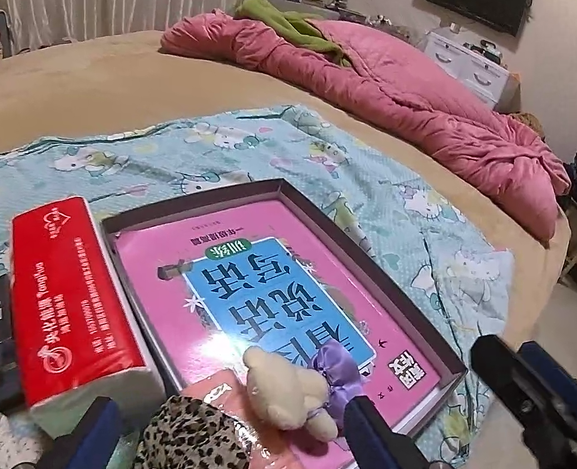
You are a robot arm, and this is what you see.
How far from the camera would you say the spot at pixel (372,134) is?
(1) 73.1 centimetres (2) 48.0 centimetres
(1)
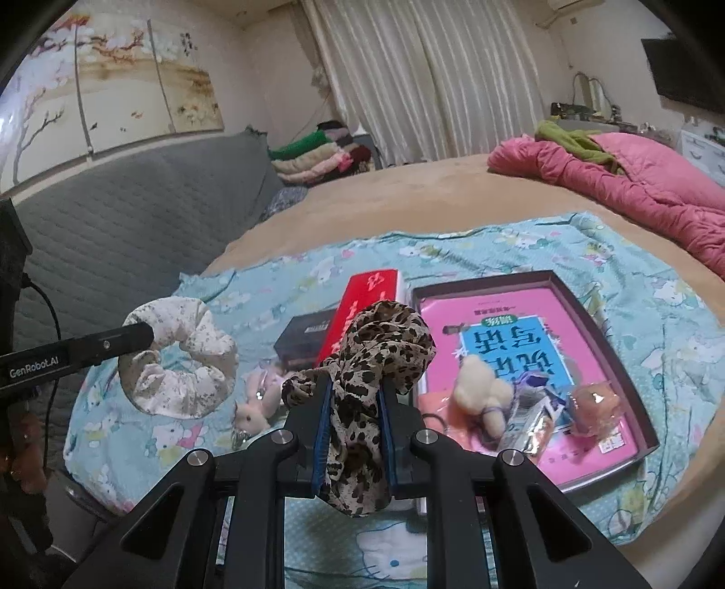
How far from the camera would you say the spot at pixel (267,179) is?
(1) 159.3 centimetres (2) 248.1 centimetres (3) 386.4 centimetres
(1)
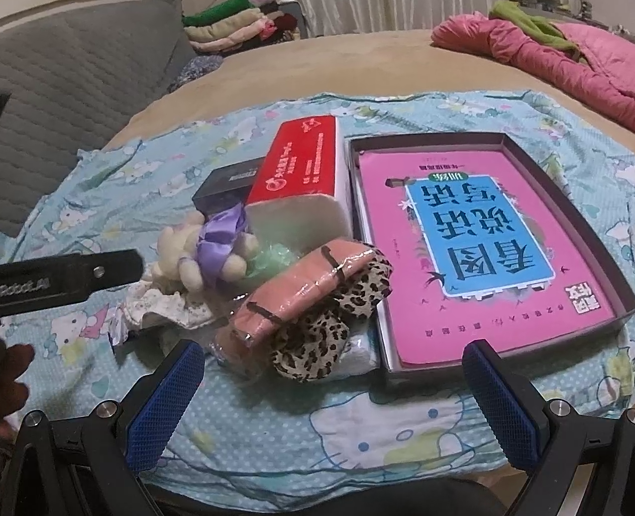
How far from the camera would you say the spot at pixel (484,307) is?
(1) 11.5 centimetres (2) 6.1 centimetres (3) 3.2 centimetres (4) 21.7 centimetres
(4)
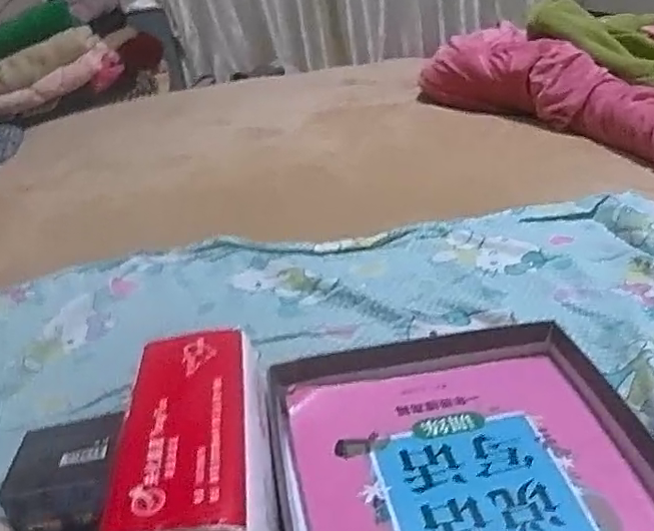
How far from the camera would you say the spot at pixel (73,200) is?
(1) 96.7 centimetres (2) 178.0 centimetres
(1)
